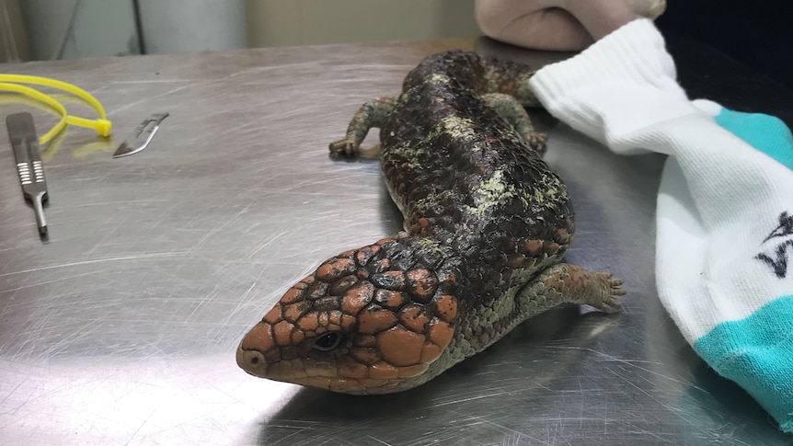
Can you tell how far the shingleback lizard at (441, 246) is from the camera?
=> Close to 40.8 cm.
